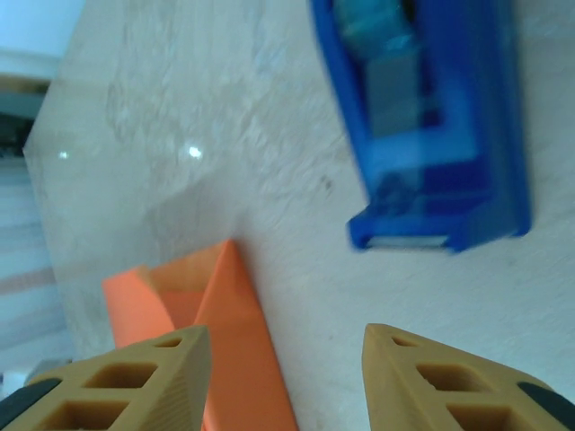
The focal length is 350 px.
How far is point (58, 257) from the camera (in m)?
0.702
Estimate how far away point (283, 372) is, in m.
0.285
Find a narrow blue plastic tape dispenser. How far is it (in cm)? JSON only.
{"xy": [424, 75], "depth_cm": 12.0}
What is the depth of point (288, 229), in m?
0.257
